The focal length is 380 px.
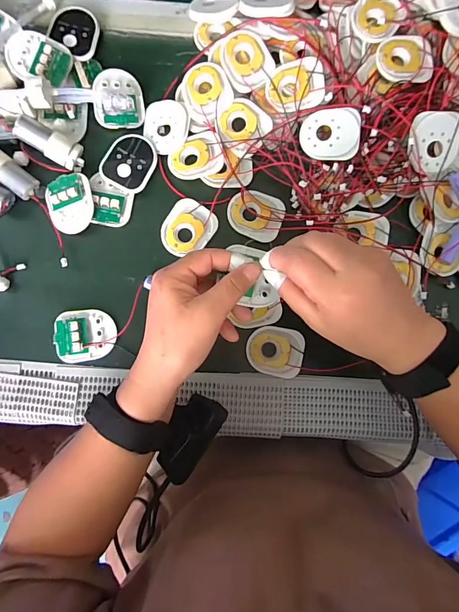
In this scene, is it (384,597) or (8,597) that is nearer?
(384,597)

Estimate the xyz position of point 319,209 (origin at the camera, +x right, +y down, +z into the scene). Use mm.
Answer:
(94, -100, 385)

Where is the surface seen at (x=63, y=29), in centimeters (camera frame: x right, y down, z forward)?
(-17.1, -28.6, 39.0)

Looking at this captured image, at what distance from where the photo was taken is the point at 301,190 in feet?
1.24

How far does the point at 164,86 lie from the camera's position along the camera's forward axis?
1.322 ft

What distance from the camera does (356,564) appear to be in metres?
0.25

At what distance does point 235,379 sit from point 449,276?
0.26 m

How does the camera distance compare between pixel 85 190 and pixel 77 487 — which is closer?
pixel 77 487

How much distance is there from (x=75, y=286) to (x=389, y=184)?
0.33 m

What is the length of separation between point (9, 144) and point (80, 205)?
0.308ft

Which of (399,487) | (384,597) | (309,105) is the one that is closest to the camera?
(384,597)

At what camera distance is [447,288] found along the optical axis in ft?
1.29

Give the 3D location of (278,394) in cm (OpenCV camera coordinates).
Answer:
(5.0, 8.9, 37.8)

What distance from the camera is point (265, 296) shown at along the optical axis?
31.8 cm

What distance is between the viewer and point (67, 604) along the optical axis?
9.75 inches

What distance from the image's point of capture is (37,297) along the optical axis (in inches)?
14.84

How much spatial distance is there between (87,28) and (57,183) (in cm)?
16.9

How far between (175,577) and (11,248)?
0.33 meters

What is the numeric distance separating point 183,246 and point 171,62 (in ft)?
0.67

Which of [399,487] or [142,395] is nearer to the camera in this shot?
[142,395]

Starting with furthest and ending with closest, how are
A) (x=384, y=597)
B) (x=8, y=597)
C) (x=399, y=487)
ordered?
1. (x=399, y=487)
2. (x=8, y=597)
3. (x=384, y=597)

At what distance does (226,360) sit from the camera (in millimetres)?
381

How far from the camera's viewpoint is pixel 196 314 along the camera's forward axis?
26.4 centimetres
